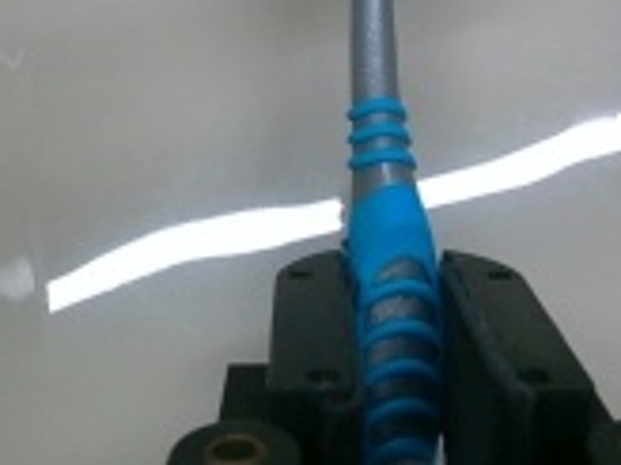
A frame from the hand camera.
**which one closer to camera, the spot at <372, 206> or the spot at <176, 190>?**
the spot at <372, 206>

**Tell me the distance between the camera and the toothbrush near <391, 266>. Give it in m.**
approximately 0.086 m

**Depth ordering question: the spot at <509, 349> in front of the spot at <308, 47> relative to the camera?**
yep

**What's the distance from my viewpoint to the spot at <505, 130>, in m?**
approximately 0.137 m

**Could you work out the distance between the toothbrush near <391, 266> and the spot at <372, 206>, in m?**
approximately 0.007 m

